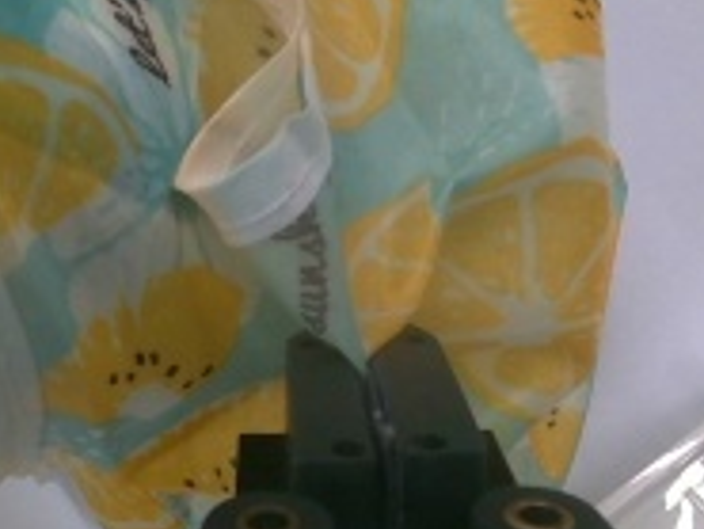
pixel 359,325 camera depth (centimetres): 11
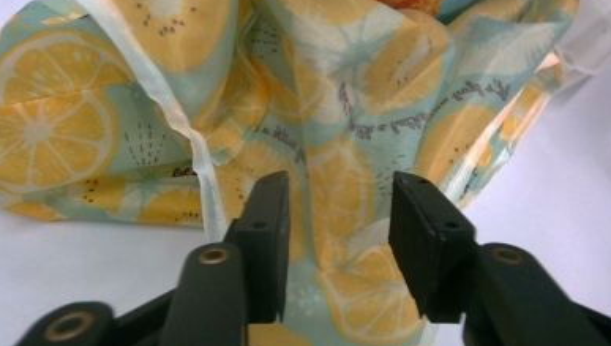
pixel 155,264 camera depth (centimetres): 15
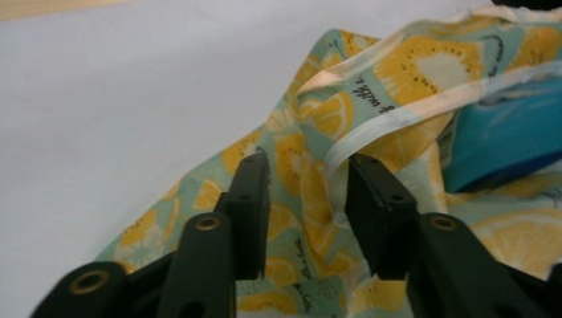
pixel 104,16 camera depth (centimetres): 26
